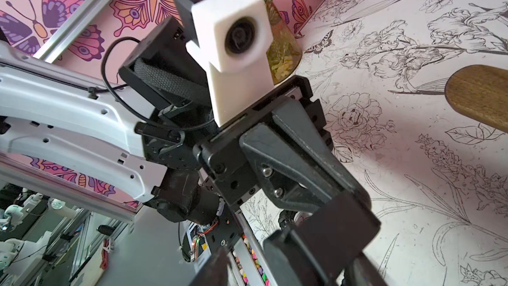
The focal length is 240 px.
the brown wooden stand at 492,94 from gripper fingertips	25.3 centimetres
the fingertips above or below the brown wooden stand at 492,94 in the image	below
